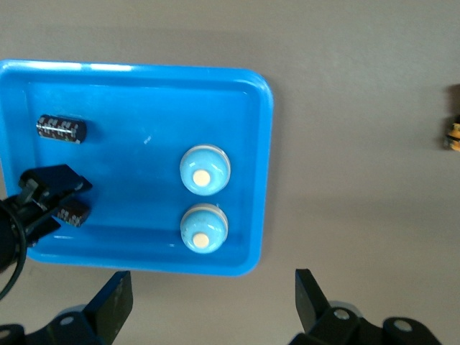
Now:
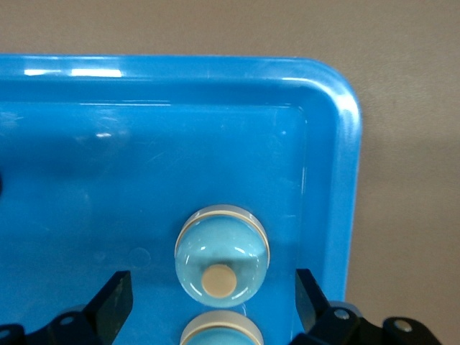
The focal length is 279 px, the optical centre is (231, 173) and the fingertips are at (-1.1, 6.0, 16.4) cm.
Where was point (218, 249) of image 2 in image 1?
[201, 164]
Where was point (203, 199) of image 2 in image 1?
[195, 140]
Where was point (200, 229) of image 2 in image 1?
[193, 155]
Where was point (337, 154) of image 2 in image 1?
[261, 117]
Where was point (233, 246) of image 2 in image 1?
[209, 162]
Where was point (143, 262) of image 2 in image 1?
[162, 174]
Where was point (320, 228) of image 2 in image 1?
[254, 156]
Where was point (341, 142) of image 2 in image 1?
[263, 111]
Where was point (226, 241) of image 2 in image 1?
[206, 160]
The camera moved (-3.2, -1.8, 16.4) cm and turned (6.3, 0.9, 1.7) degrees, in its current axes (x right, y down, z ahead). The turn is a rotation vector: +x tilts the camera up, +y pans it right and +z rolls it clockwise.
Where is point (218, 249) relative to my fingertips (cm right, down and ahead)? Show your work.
Match in image 1: (201, 164)
Lens distortion: small
With the camera's turn undone = (201, 164) rotated by (-6.3, -0.9, -1.7) degrees = (197, 196)
Shift in y = 196 − 249 = -53 px
Pixels from centre = 196 − 173 = 23 px
Depth = (focal length × move down − pixels from centre × move ahead) ÷ shift = (279 × (-1.8) − 23 × 16.4) ÷ (-53) = (-502.2 − 377.2) ÷ (-53) = -879.4 ÷ (-53) = 16.6 cm
Right of the camera = (x − centre x) × depth ÷ focal length = (218 − 231) × 16.6 ÷ 279 = -0.8 cm
Down from the camera = (y − centre y) × depth ÷ focal length = (249 − 173) × 16.6 ÷ 279 = 4.5 cm
From the fingertips = (right, down, depth) − fingertips = (-0.8, 4.5, 16.6) − (-1.1, 6.0, 16.4) = (0.3, -1.5, 0.2) cm
Would closing now pinch that exact spot? maybe
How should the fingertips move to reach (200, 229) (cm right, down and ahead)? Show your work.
Match in image 1: (193, 155)
Lens distortion: small
With the camera's turn undone = (193, 155) rotated by (-6.3, -0.9, -1.7) degrees = (188, 187)
Shift in y = 187 − 229 = -42 px
Pixels from centre = 187 − 173 = 14 px
Depth = (focal length × move down − pixels from centre × move ahead) ÷ shift = (279 × (-1.8) − 14 × 16.4) ÷ (-42) = (-502.2 − 229.6) ÷ (-42) = -731.8 ÷ (-42) = 17.4 cm
Right of the camera = (x − centre x) × depth ÷ focal length = (200 − 231) × 17.4 ÷ 279 = -1.9 cm
Down from the camera = (y − centre y) × depth ÷ focal length = (229 − 173) × 17.4 ÷ 279 = 3.5 cm
From the fingertips = (right, down, depth) − fingertips = (-1.9, 3.5, 17.4) − (-1.1, 6.0, 16.4) = (-0.8, -2.5, 1.0) cm
Would closing now pinch that exact spot? no
